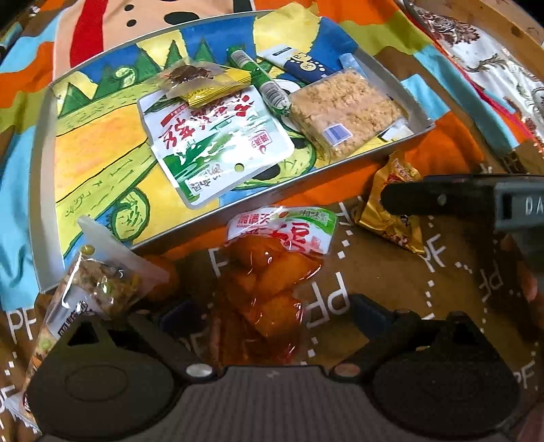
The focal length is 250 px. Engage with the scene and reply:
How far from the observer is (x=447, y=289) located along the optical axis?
15.3 cm

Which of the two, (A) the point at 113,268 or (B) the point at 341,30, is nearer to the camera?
(A) the point at 113,268

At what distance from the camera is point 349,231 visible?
0.561 feet

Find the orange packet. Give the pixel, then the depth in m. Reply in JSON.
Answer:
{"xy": [268, 282], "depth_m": 0.132}

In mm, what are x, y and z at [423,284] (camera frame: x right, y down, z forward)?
(107, 34, 153)

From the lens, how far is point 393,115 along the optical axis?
193mm

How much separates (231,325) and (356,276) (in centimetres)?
8.5

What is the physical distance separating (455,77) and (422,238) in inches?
10.28

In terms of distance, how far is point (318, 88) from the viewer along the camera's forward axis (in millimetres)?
196

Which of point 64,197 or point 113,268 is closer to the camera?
point 113,268

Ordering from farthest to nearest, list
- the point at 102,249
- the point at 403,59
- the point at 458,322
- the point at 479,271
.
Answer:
the point at 403,59 → the point at 479,271 → the point at 102,249 → the point at 458,322

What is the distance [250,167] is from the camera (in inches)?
7.32

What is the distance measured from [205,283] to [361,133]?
6.53 inches

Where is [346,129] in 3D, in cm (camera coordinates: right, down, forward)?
(6.0, -8.5, 18.4)

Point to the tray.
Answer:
(44, 143)

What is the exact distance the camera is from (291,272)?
0.139 m

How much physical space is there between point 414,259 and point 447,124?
0.564 ft

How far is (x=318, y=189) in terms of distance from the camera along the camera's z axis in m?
0.188

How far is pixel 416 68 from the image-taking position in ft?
0.794
